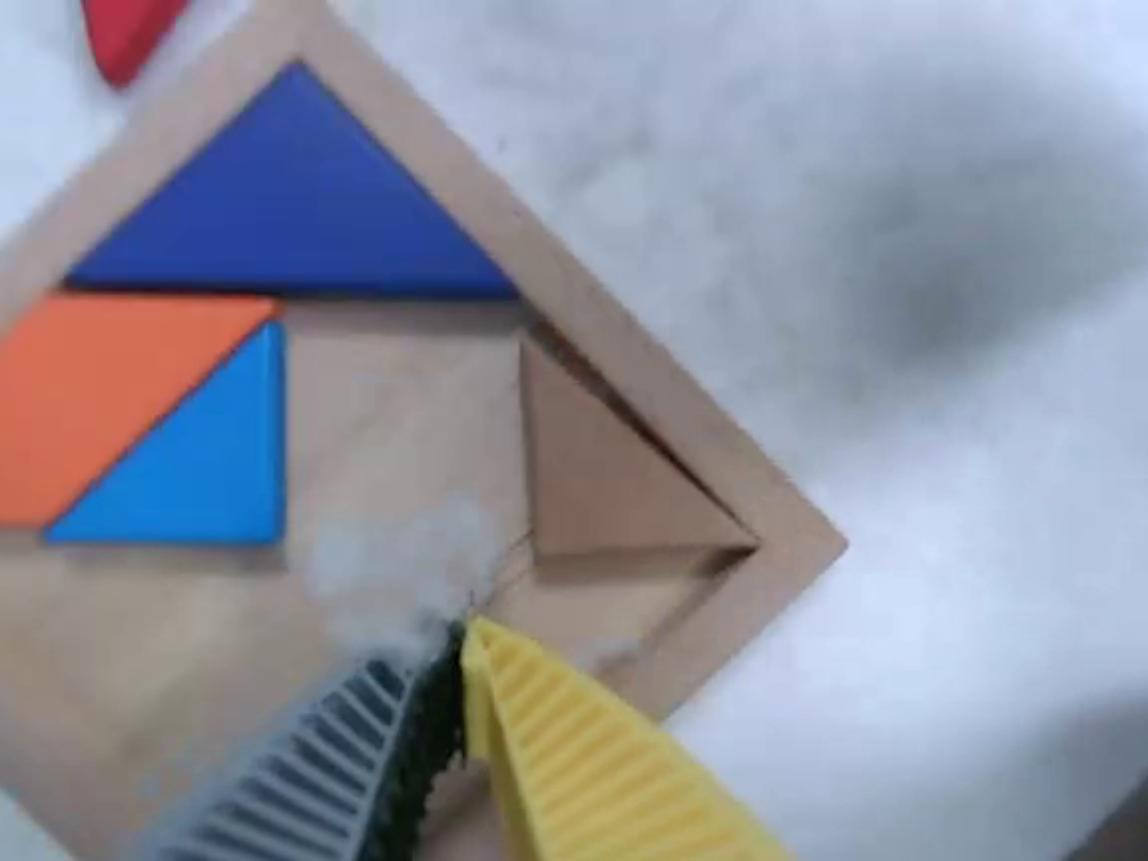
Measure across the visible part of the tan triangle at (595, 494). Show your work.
Actual size ≈ 2.5 cm
Edge pixels: (541, 557), (643, 440)
Apparent size = √((643 − 541)² + (557 − 440)²) = 155 px
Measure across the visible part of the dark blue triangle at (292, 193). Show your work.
Actual size ≈ 3.4 cm
Edge pixels: (291, 294), (295, 67)
Apparent size = √((295 − 291)² + (294 − 67)²) = 227 px
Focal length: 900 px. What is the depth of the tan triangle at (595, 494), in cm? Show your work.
Depth = focal length × actual size / apparent size = 900 × 2.5 / 155 = 14.5 cm
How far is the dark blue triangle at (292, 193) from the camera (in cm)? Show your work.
Depth = focal length × actual size / apparent size = 900 × 3.4 / 227 = 13.5 cm
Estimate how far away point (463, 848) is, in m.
0.142
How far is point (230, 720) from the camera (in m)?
0.146
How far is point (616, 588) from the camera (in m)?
0.147
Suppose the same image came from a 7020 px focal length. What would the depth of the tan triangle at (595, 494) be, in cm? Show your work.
Depth = focal length × actual size / apparent size = 7020 × 2.5 / 155 = 113.2 cm
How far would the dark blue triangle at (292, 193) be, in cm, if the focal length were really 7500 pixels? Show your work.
Depth = focal length × actual size / apparent size = 7500 × 3.4 / 227 = 112.3 cm
